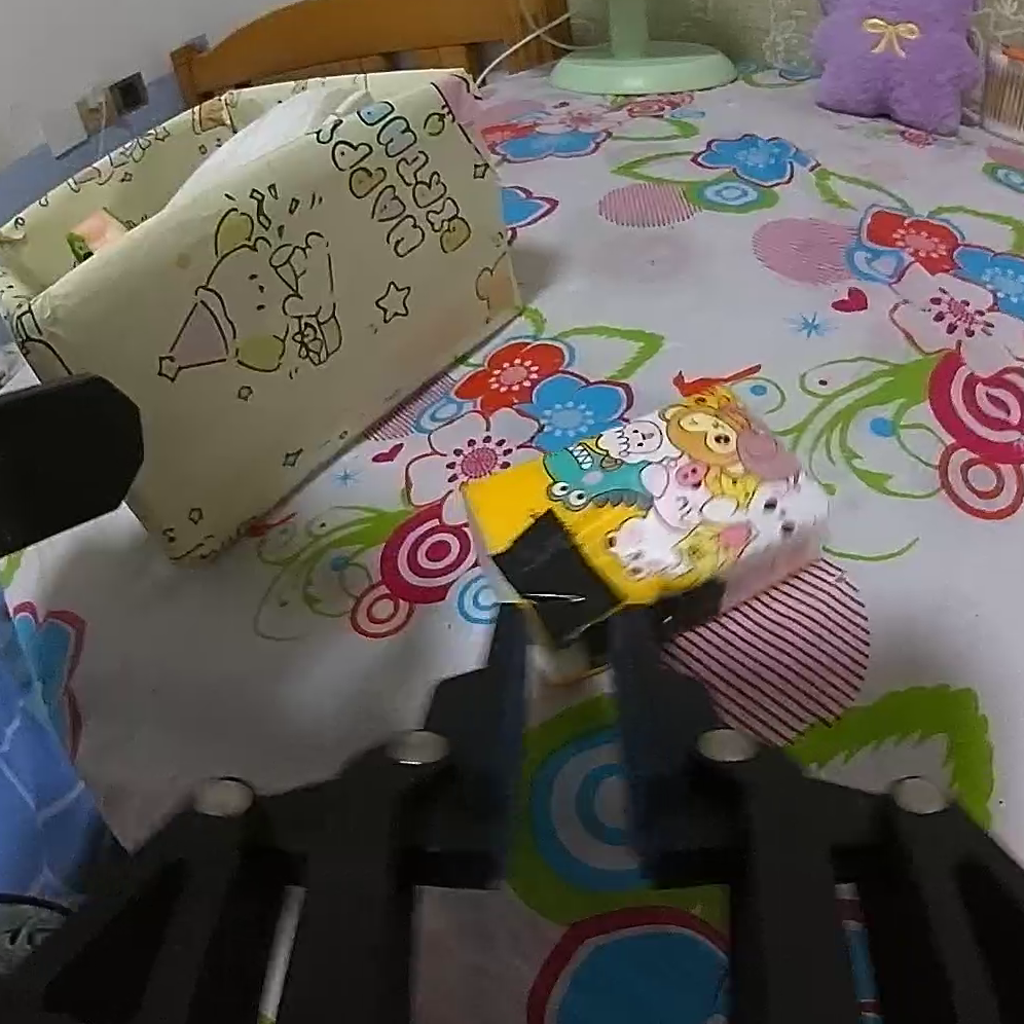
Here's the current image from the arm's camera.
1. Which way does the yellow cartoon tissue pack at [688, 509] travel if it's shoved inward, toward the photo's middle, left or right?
Left
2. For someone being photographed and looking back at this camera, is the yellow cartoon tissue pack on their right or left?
Left
